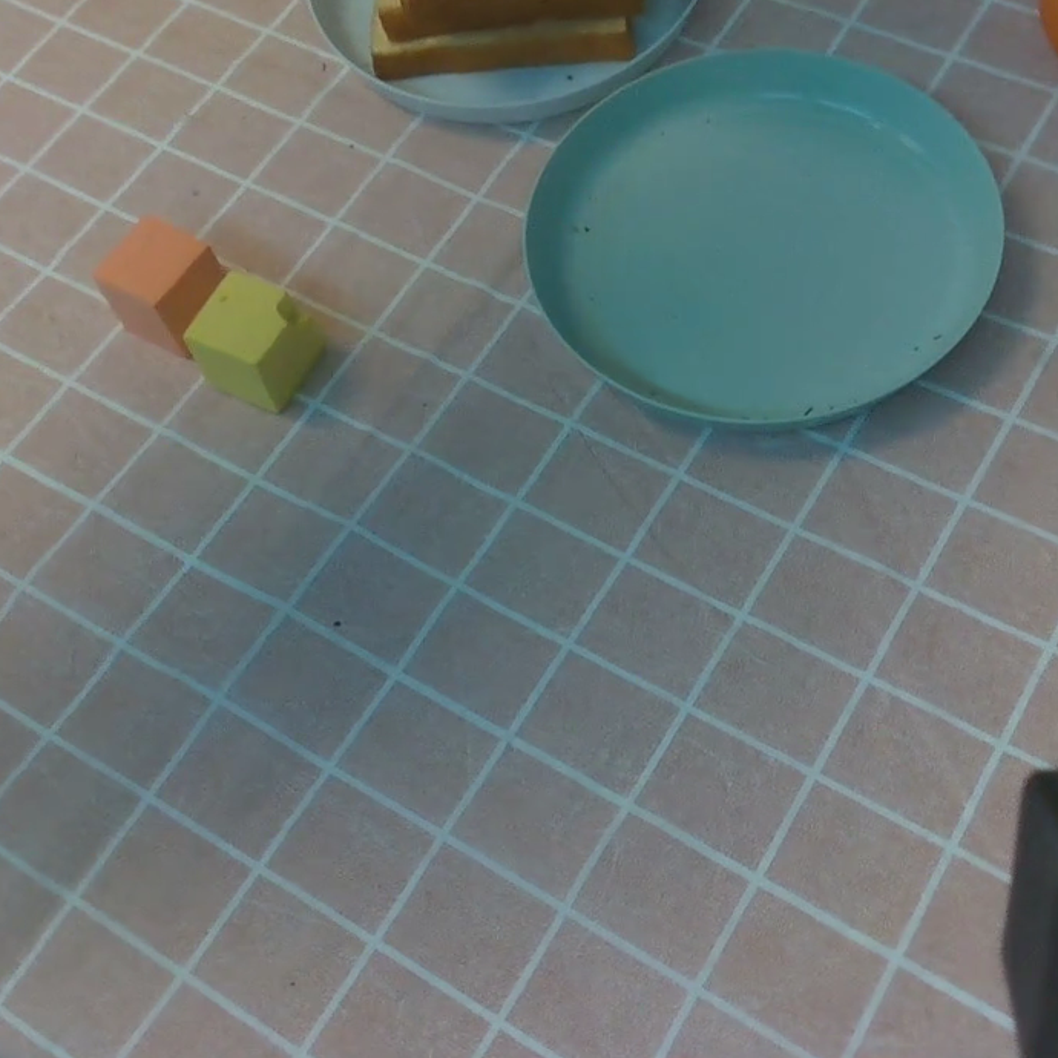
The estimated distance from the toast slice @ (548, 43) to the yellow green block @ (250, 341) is 200 millimeters.
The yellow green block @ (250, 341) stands 37 millimeters high.
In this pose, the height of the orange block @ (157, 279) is 42 millimeters.
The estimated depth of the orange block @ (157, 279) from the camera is 546 millimeters.
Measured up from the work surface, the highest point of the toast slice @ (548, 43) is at 26 millimeters.
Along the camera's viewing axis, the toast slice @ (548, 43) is 615 millimeters out.
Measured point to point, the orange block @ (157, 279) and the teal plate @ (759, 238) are 243 millimeters apart.
